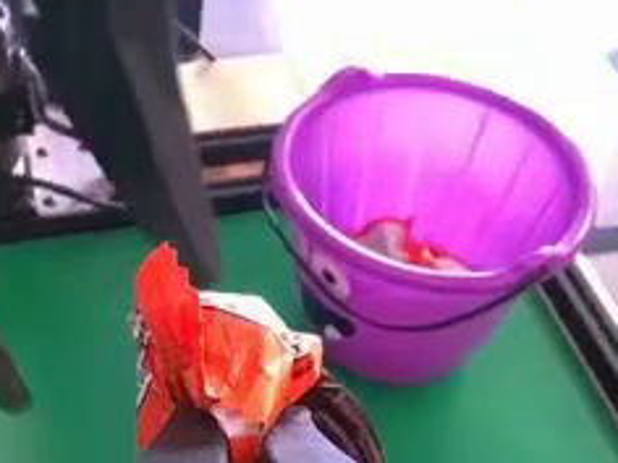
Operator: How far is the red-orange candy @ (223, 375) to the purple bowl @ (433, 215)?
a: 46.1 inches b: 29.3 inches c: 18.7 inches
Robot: c
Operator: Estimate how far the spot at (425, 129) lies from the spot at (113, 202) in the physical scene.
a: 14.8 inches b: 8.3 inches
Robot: b
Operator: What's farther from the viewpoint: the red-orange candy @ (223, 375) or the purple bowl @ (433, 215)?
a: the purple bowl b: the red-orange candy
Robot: a
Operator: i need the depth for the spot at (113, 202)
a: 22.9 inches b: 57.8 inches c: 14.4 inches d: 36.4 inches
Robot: a
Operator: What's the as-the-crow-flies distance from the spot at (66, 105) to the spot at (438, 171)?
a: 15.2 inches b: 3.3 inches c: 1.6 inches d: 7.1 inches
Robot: a
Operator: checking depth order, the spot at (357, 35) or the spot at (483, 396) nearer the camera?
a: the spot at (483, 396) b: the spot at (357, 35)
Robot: a
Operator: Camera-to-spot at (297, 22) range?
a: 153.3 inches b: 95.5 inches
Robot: b
